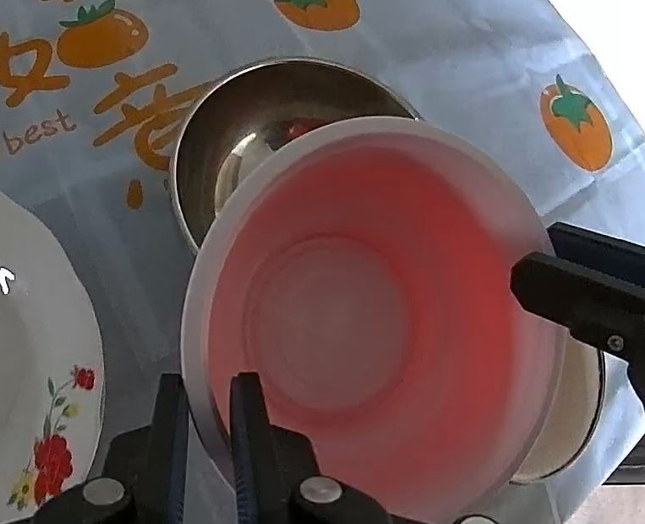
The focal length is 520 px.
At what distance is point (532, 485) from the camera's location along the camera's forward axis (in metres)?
0.270

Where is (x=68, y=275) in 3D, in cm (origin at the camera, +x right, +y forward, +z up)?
(-9.8, 18.5, -0.6)

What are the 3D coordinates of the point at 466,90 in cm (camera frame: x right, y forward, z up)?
(10.6, 34.5, 11.8)

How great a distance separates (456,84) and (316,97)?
0.152 m

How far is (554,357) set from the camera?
0.149m

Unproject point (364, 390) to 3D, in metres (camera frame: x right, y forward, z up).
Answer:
(0.016, 0.178, -0.045)

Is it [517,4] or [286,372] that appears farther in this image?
[517,4]

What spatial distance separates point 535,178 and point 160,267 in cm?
25.6

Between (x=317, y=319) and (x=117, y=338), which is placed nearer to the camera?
(x=317, y=319)

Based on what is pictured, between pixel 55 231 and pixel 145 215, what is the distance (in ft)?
0.151

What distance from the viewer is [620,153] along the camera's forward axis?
391 millimetres

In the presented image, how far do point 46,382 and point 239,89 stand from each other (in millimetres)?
151

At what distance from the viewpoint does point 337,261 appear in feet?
0.582

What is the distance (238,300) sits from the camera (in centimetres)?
15.8

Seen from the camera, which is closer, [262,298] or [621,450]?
[262,298]

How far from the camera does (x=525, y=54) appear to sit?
38.6 cm

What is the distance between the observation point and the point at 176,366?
0.749ft

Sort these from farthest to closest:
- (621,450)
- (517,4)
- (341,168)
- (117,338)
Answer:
(517,4), (621,450), (117,338), (341,168)

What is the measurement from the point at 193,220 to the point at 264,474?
0.131 m

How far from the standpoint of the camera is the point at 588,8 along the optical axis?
560 mm

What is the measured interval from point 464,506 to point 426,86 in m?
0.270

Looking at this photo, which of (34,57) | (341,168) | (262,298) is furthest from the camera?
(34,57)

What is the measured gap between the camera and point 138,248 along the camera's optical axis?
23.9 centimetres
